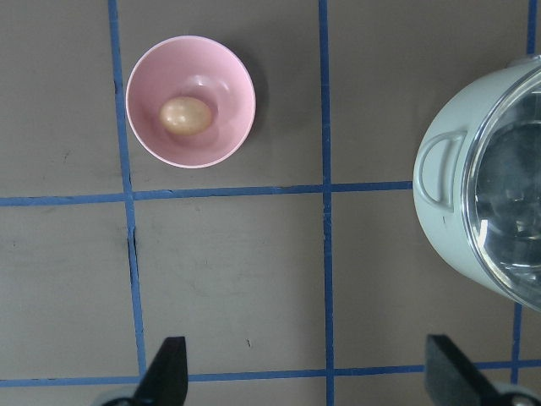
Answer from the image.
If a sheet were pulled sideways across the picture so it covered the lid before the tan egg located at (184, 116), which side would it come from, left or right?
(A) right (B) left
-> (A)
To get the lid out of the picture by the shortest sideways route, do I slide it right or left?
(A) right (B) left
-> (A)
